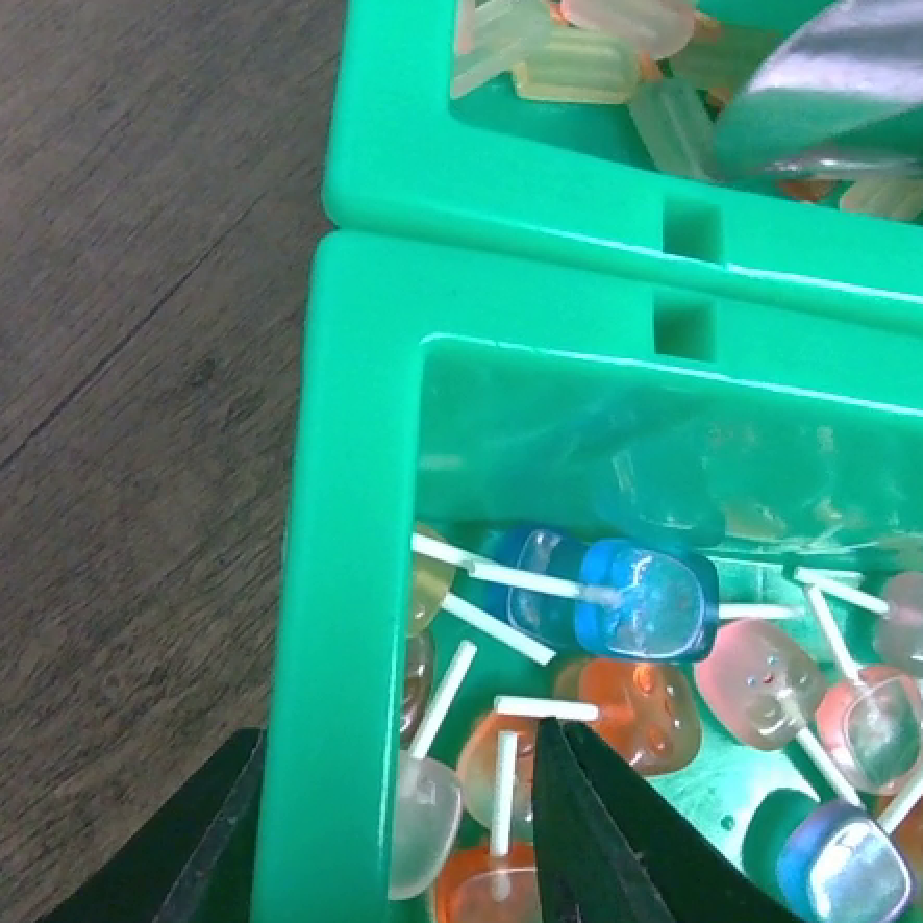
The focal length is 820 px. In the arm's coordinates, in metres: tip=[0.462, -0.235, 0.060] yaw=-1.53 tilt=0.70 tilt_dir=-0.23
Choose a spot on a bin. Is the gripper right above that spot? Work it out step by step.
Bin: at (486, 388)
Where the gripper would land: (354, 744)
Offset right in the picture ≈ 0.003 m
Offset up in the picture ≈ 0.039 m
Picture right, in the arm's axes = (cos(yaw), sin(yaw)) = (cos(-1.53), sin(-1.53)) = (0.041, -0.999)
Picture up, in the arm's axes = (-sin(yaw), cos(yaw)) = (0.999, 0.041)
Move = offset right × picture right + offset up × picture up = 0.003 × (0.041, -0.999) + 0.039 × (0.999, 0.041) = (0.039, -0.001) m
New position = tip + move = (0.462, -0.235) + (0.039, -0.001) = (0.501, -0.236) m
Length of the move = √(0.039² + (-0.001)²) = 0.039 m
Lined up (within 0.02 m)? 0.039 ≥ 0.02, so no
